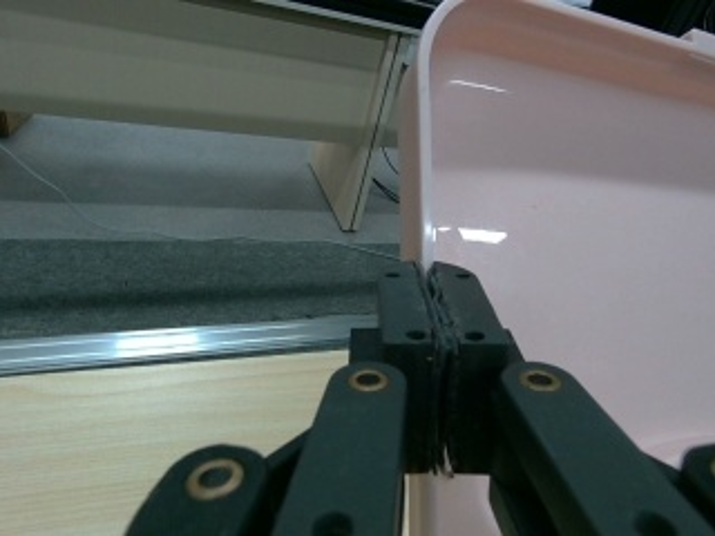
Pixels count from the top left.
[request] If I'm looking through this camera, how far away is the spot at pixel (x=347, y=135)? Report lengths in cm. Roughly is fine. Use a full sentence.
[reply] From where the picture was taken, the spot at pixel (x=347, y=135) is about 150 cm away.
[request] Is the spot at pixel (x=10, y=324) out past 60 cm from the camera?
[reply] yes
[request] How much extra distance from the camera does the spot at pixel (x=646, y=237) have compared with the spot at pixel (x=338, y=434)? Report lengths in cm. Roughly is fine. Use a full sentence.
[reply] In this image, the spot at pixel (x=646, y=237) is behind the spot at pixel (x=338, y=434) by roughly 13 cm.
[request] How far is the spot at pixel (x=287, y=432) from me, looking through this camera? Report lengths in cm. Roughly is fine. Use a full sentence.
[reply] From the viewpoint of this photo, the spot at pixel (x=287, y=432) is 29 cm away.
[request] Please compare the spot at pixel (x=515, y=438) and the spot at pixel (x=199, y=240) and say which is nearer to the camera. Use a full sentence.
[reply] Of the spot at pixel (x=515, y=438) and the spot at pixel (x=199, y=240), the lower depth value goes to the spot at pixel (x=515, y=438).
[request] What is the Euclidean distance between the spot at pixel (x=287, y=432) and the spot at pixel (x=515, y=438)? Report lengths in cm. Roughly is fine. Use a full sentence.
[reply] The 3D distance between the spot at pixel (x=287, y=432) and the spot at pixel (x=515, y=438) comes to 25 cm.
